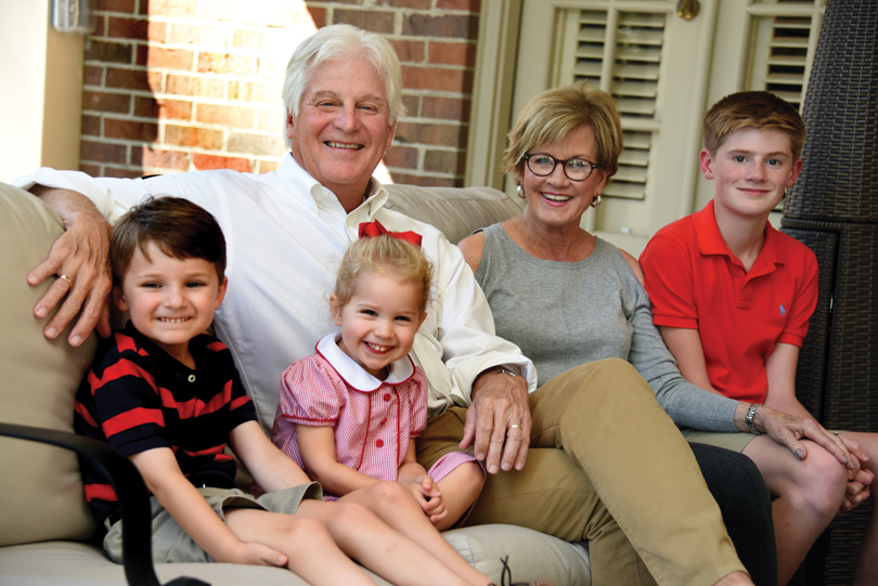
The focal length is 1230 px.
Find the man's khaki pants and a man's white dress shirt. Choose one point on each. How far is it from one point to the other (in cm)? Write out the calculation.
Man's khaki pants: pixel (606, 479), depth: about 160.1 cm
Man's white dress shirt: pixel (305, 271), depth: about 177.6 cm
Offset in the image plane: about 49.5 cm
Depth offset = 177.6 - 160.1 = 17.5 cm
Total distance = sqrt(offset in the image plane^2 + depth offset^2) = sqrt(49.5^2 + 17.5^2) = 52.5 cm
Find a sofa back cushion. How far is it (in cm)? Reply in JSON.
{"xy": [453, 207], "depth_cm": 227.3}
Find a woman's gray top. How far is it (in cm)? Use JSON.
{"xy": [589, 322], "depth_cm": 197.5}
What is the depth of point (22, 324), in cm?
148.2
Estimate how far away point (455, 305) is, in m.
1.876
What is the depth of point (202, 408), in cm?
158.0
